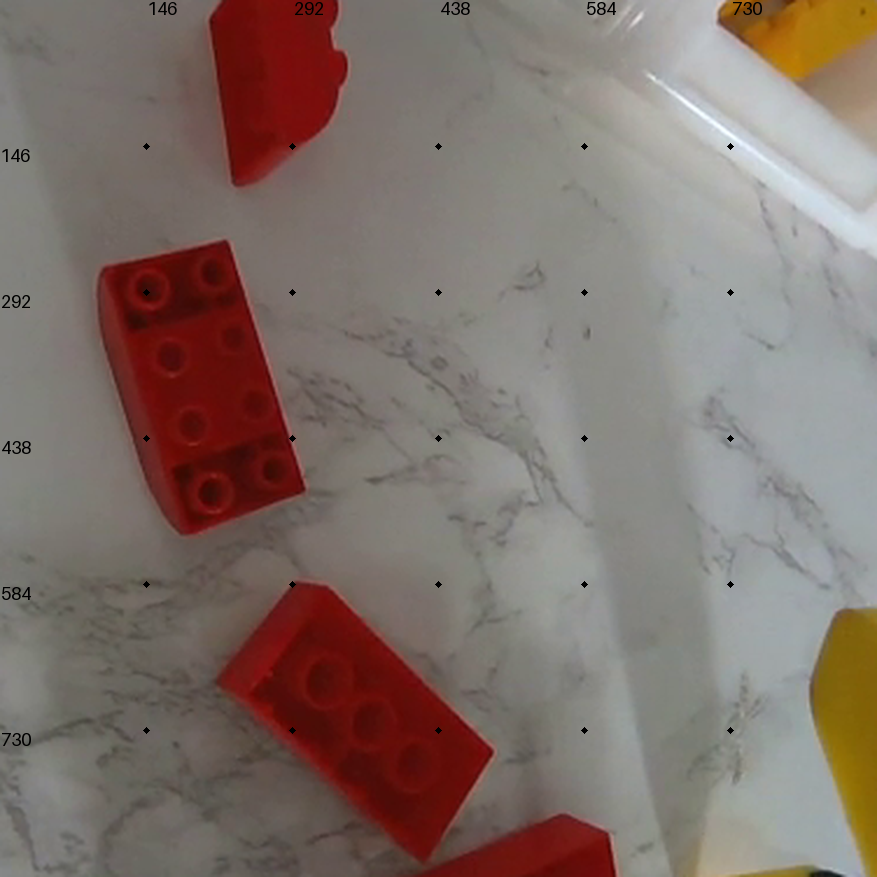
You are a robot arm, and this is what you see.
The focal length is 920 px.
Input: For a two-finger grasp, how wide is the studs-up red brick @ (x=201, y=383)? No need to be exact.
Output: Approximately 3 cm.
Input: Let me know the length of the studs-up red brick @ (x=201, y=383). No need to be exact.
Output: 6 cm end to end.
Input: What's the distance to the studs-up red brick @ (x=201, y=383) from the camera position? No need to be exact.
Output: Approximately 21 cm.
